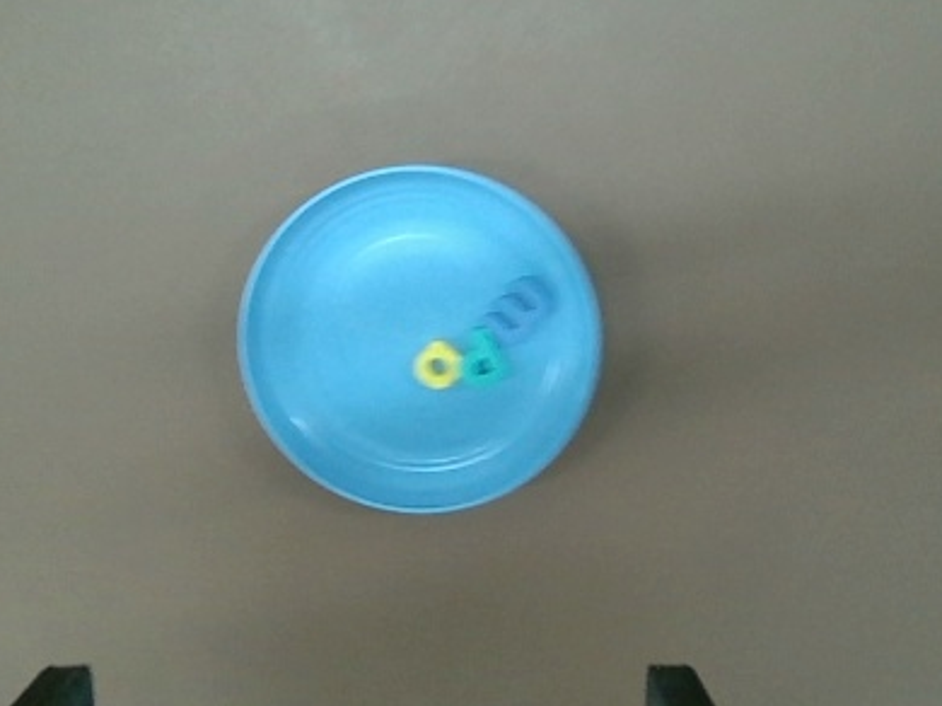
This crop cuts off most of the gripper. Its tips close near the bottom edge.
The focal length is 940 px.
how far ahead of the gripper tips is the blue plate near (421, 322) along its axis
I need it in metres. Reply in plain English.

Moving straight along its axis, the tool tip reaches the level of the blue plate near (421, 322) after 0.376 metres.

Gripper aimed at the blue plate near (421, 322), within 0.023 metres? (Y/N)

N

